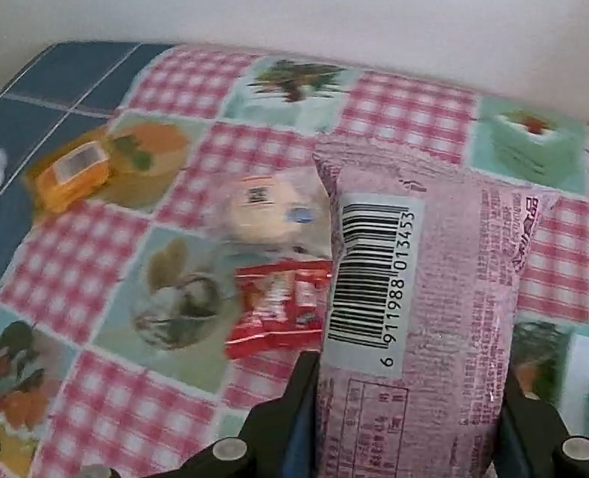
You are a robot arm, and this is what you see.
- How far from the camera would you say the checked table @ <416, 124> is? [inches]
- 15.7 in
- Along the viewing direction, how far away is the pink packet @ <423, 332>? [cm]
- 8.9 cm
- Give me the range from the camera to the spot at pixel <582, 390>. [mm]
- 250 mm
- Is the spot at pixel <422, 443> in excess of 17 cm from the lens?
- No
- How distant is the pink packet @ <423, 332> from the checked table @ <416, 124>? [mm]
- 346 mm
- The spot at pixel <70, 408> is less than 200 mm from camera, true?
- No
